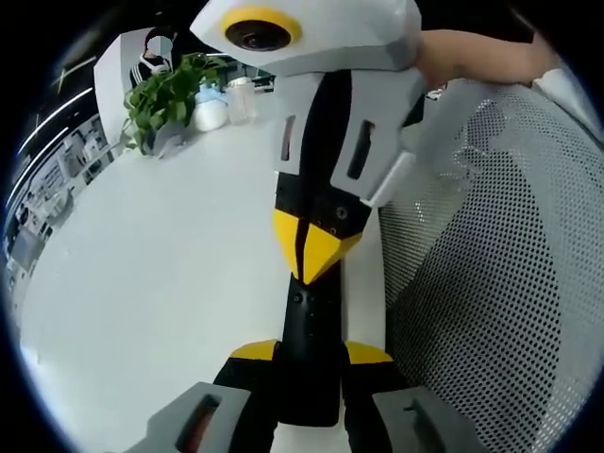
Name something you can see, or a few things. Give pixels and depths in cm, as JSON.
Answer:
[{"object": "white bench", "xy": [161, 274], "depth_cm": 18.4}, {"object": "black remote", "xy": [310, 330], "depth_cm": 11.2}]

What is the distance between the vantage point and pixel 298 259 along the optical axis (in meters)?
0.141

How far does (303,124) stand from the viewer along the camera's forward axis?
0.335ft

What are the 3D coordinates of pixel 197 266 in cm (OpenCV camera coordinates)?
(-12.5, 3.3, 19.5)

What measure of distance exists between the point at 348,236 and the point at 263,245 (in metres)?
0.127

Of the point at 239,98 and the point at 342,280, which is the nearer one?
the point at 342,280

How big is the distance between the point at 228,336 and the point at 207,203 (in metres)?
0.200

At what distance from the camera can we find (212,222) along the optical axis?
0.241 meters

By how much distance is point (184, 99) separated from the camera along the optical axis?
39.7 centimetres

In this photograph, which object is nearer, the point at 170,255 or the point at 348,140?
the point at 348,140

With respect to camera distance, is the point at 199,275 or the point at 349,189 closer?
the point at 349,189

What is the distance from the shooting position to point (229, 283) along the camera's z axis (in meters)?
0.184

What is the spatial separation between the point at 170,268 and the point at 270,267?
0.408 ft

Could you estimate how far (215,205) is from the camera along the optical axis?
264 mm

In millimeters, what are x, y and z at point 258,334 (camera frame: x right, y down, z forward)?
(-44, 83, 151)

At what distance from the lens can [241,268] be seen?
19.6 centimetres

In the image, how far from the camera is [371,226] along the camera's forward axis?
0.688 ft

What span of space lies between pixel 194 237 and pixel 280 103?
194 millimetres
